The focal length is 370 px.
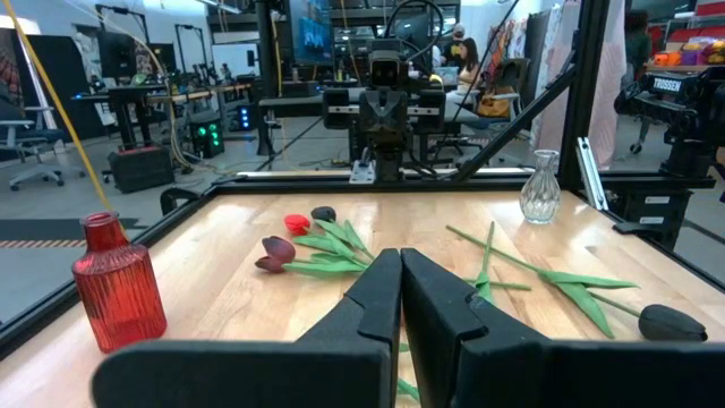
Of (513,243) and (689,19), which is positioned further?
(689,19)

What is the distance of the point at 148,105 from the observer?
4349 mm

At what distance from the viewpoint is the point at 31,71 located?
4704 millimetres

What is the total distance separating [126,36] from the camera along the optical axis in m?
3.779

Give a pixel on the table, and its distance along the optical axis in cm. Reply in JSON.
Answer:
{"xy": [399, 224], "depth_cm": 60.0}

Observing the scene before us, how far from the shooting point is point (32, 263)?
2.337 metres

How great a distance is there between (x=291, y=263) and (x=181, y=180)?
3.950 m

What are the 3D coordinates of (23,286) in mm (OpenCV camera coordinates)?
(-1960, 449, 2080)

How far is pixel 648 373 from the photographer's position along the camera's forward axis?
0.113 ft

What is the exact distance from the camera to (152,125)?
15.259 ft

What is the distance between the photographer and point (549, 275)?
425mm

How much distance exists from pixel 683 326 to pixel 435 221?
0.347 metres

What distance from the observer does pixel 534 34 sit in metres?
4.416

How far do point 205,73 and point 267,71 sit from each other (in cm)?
447.7

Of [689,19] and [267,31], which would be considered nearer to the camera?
[267,31]

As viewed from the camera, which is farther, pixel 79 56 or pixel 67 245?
pixel 79 56

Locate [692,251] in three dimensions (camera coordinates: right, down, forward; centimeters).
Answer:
(203.5, 27.0, 225.8)

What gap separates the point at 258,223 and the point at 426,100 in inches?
13.40
